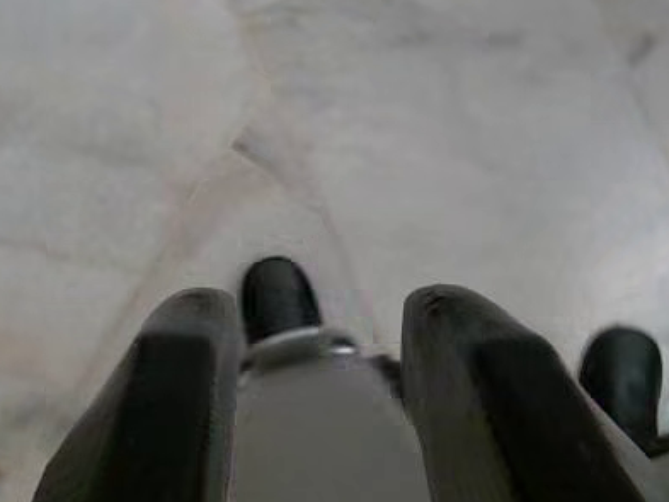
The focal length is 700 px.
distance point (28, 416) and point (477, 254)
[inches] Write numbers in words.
Eighteen inches.
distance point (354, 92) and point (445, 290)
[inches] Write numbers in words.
Twenty-three inches.
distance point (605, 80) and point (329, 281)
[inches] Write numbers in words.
Thirteen inches.
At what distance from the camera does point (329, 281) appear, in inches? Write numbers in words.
Twenty-six inches.
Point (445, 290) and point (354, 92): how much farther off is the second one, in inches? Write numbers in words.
Twenty-two inches.
